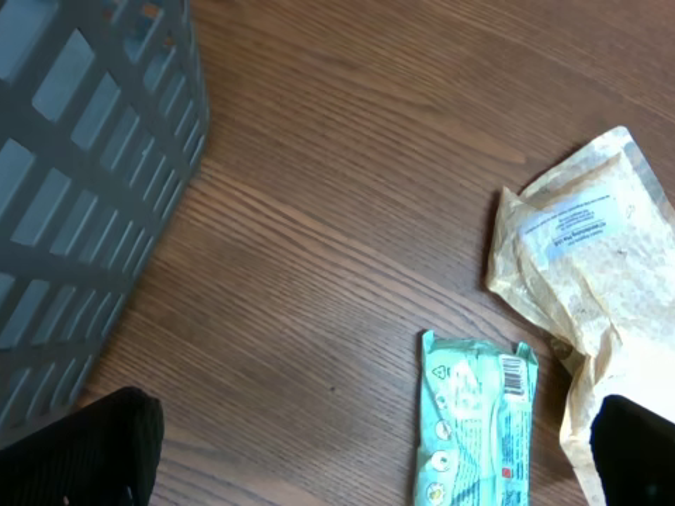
Operator: A tight bounding box around the beige pouch near column 602, row 269 must grow to also include the teal packet near column 477, row 388. Which side edge has to be pushed outward, the left or right one?
Robot: Left.
Operator: Assuming grippers parked at each side edge of the image and the closer one picks things up, will the right gripper pick up the teal packet near column 477, row 388?
Robot: Yes.
Operator: Does the beige pouch near column 602, row 269 come before or after the image centre in a left-to-right scan?
Robot: After.
